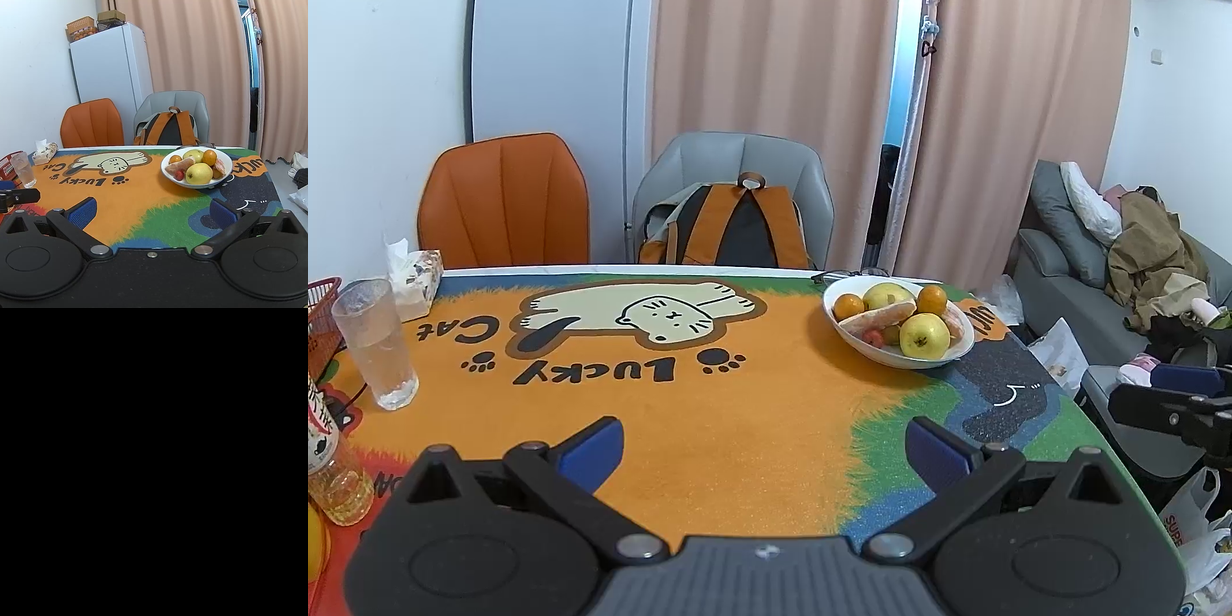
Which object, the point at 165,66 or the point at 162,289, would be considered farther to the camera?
the point at 165,66

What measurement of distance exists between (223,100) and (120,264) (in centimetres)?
169.5

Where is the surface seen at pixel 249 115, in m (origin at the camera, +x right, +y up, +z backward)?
(0.976, 0.391, -1.580)

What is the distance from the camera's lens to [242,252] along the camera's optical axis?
51 mm

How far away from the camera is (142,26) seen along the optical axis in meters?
1.358

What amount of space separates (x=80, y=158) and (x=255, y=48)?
1.711 m

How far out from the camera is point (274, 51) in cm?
112.5

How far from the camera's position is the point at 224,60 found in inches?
52.77

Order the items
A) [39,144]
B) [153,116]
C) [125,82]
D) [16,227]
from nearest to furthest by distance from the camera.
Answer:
[16,227] → [39,144] → [153,116] → [125,82]

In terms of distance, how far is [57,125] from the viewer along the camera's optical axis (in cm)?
115.1

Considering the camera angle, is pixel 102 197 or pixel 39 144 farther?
pixel 39 144

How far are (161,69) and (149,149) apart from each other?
1.170m

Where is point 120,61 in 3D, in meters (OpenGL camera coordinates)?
(-0.238, 0.671, -1.146)

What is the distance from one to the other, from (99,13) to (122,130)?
97.6 cm

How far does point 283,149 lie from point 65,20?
2.463 meters

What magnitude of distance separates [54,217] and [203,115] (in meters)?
0.918

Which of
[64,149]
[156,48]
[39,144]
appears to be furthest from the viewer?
[156,48]

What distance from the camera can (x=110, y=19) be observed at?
3.358ft

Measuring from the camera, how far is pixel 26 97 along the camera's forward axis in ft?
2.799

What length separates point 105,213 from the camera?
0.410 meters

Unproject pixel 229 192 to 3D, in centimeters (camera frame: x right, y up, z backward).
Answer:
(19.3, -9.7, -41.7)

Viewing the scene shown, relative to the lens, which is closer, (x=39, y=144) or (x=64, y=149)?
(x=39, y=144)

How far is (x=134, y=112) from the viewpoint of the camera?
4.296 ft
